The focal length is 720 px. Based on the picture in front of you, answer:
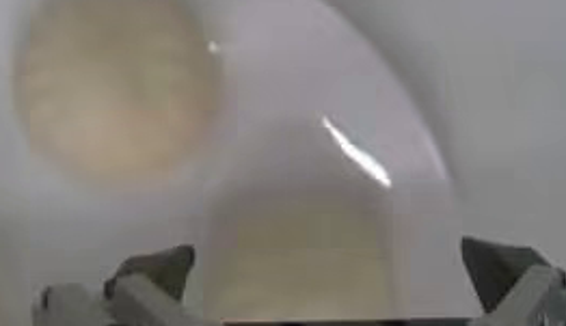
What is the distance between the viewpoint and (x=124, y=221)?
30.5 cm

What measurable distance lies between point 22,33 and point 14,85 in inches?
0.87

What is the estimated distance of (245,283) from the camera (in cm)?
30.8

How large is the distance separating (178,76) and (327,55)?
0.219 ft

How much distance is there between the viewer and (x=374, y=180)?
0.32 m

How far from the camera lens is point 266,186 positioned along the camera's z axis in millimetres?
317

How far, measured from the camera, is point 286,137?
0.32 meters

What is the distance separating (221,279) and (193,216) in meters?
0.03

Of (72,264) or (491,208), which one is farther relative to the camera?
(491,208)

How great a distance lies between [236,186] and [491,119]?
12.9 centimetres

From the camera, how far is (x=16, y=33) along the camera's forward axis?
30.0cm

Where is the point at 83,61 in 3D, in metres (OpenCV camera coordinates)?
(-0.084, -0.043, 0.304)

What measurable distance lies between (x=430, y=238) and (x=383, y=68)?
0.08 meters

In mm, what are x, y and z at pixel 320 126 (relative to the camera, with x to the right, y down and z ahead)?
(17, -17, 322)

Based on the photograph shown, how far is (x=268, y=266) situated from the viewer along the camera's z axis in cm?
31.1

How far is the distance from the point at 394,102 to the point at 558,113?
0.09 m

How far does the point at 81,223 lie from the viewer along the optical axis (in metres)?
0.30

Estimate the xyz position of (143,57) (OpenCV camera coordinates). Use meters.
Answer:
(-0.059, -0.046, 0.308)

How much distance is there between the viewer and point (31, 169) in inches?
11.82
